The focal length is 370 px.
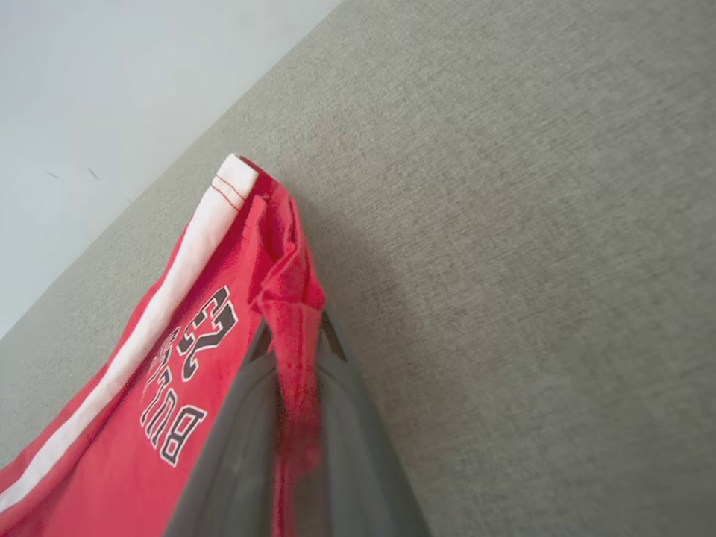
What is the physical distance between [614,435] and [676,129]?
2.72 inches

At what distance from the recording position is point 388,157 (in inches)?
5.52

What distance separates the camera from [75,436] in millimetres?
180

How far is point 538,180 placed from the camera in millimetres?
104

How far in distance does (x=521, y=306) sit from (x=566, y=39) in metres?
0.080

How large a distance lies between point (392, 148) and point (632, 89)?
0.069 m

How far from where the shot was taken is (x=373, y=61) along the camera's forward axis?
0.171 m

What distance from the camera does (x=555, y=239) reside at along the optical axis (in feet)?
0.316

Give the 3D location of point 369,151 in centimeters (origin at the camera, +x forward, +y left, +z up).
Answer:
(14.8, -0.4, 4.5)

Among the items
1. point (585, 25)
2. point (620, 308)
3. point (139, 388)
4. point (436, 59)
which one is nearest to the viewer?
point (620, 308)

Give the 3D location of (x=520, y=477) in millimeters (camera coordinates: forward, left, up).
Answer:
(82, -36, -47)

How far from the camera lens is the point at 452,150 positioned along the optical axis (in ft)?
0.408

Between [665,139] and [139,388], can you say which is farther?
[139,388]

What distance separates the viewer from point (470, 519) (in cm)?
8.4

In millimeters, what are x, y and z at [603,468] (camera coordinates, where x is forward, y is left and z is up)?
(76, -49, -40)

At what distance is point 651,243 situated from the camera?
0.085m

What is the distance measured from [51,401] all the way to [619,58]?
0.360m

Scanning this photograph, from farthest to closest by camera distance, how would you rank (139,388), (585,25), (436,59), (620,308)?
(139,388) → (436,59) → (585,25) → (620,308)

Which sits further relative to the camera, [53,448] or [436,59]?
[53,448]

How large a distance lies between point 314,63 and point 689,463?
221mm

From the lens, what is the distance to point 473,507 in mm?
85

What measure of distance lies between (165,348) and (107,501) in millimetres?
78

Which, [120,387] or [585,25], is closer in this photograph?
[585,25]
